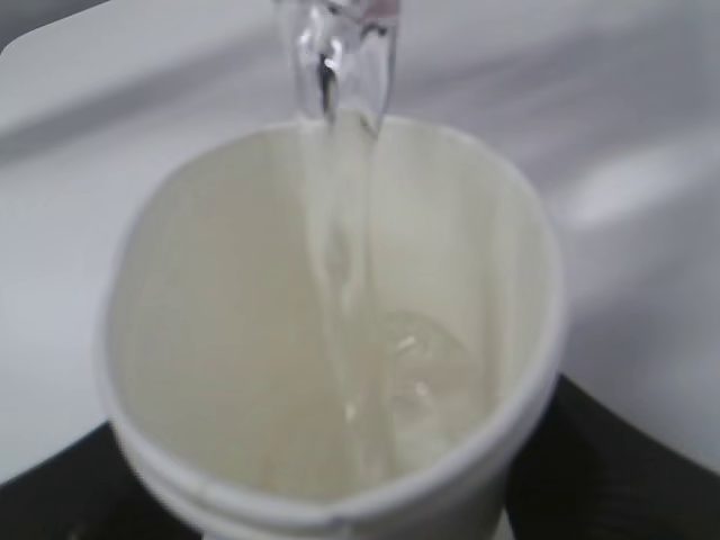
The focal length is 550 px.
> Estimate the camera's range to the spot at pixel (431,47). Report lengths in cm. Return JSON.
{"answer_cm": 34.8}
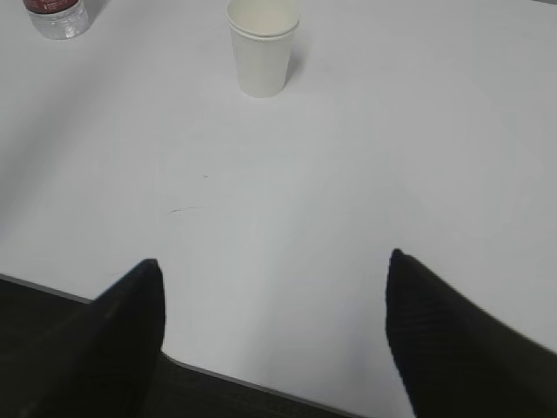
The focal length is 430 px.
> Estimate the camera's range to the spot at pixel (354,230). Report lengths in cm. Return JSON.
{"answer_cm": 38.8}
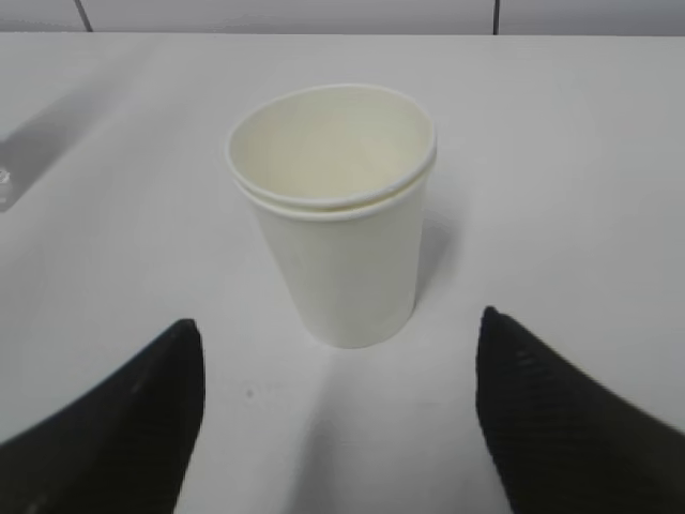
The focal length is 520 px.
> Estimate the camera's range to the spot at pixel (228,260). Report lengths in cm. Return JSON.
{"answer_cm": 27.5}
